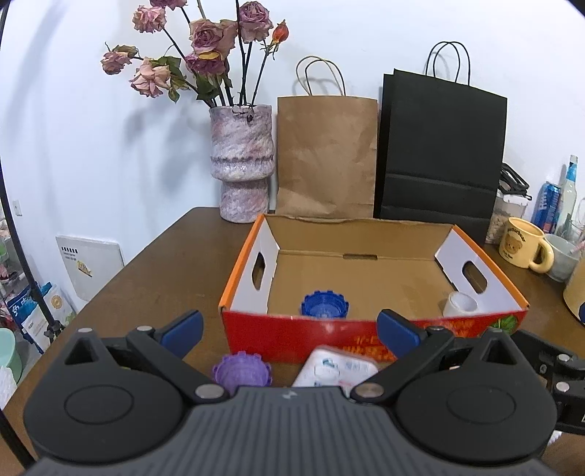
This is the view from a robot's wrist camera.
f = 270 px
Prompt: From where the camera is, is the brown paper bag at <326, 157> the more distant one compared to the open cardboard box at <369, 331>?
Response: yes

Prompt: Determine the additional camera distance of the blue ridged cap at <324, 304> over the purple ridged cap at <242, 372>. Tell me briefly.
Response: 9.5 cm behind.

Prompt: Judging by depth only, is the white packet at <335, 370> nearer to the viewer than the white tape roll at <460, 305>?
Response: yes

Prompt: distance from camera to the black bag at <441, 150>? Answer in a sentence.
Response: The black bag at <441, 150> sits about 43.8 cm away.

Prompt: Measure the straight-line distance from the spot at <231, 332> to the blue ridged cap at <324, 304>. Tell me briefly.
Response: Just about 12.6 cm.

